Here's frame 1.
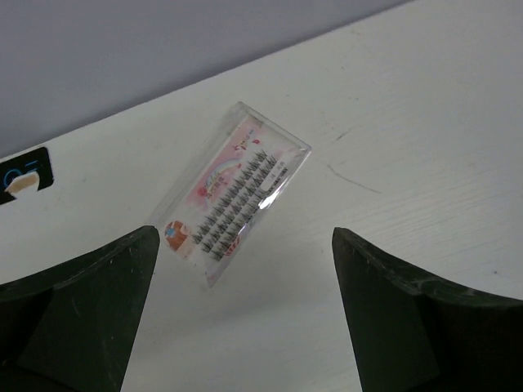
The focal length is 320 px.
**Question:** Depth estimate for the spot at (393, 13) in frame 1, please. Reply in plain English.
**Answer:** The camera is 248 mm from the spot at (393, 13) in frame 1.

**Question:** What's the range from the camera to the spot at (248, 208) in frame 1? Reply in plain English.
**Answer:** 230 mm from the camera.

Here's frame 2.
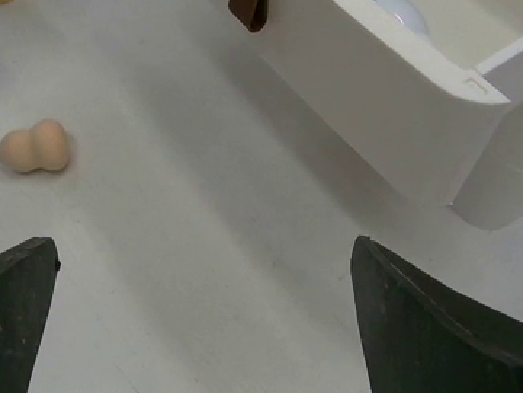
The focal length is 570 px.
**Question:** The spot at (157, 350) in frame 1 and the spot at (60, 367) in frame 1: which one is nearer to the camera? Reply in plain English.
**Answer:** That would be the spot at (60, 367) in frame 1.

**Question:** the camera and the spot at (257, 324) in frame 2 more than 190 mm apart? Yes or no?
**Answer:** Yes.

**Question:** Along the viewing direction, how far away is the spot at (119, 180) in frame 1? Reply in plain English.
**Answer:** I'd estimate 246 mm.

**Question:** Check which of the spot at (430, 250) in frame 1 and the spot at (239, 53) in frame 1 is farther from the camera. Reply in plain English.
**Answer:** Probably the spot at (239, 53) in frame 1.

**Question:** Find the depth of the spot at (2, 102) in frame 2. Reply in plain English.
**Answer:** Estimated at 480 mm.

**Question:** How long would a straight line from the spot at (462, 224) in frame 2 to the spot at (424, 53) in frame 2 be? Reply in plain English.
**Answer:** 246 mm or so.

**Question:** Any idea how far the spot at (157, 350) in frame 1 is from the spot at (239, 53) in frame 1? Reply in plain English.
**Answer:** My estimate is 222 mm.

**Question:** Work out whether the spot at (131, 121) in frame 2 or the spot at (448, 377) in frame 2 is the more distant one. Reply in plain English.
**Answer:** That's the spot at (131, 121) in frame 2.

